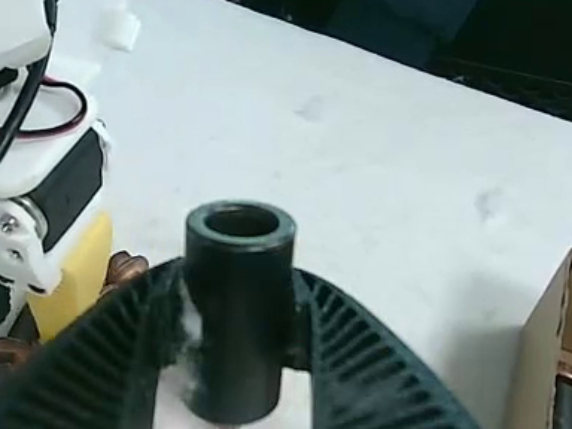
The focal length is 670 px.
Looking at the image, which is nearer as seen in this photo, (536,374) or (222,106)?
(536,374)

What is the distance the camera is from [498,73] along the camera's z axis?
78.3 centimetres

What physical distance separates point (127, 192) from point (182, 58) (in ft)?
0.496

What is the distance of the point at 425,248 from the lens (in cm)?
37.1

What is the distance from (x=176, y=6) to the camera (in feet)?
1.752

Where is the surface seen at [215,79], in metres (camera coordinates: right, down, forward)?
(-0.049, -0.094, 0.459)

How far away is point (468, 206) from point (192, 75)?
202 mm

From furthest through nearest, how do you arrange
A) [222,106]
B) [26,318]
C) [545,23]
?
[545,23], [222,106], [26,318]

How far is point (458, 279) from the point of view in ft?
1.175

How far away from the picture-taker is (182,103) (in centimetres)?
43.0

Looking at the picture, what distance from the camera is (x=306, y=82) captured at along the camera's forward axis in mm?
480

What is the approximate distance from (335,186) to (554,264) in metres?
0.131

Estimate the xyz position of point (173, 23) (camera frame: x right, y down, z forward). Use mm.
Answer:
(-87, -149, 512)

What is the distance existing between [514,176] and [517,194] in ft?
0.063

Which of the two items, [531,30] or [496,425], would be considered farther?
[531,30]

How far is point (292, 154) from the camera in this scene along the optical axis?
411 mm

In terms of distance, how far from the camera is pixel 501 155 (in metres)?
0.458

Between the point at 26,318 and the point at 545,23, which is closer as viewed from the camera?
the point at 26,318

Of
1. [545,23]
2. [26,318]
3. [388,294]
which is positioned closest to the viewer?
[26,318]

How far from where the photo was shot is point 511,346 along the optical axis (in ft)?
1.100

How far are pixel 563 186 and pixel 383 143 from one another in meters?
0.119

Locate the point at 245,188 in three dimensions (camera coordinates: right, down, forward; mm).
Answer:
(-24, -15, 386)

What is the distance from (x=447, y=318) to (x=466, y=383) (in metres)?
0.033
